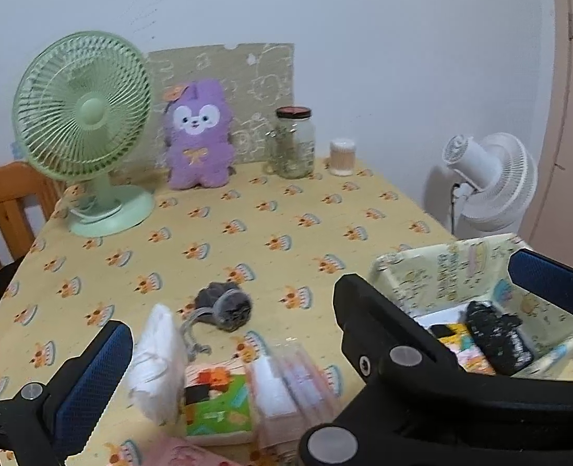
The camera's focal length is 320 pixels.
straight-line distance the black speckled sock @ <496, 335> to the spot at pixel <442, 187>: 79 centimeters
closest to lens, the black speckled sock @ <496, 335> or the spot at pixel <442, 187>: The black speckled sock @ <496, 335>
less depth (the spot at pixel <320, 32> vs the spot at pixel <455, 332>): The spot at pixel <455, 332>
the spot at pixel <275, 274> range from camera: 40 centimeters
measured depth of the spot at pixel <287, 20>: 59 centimeters
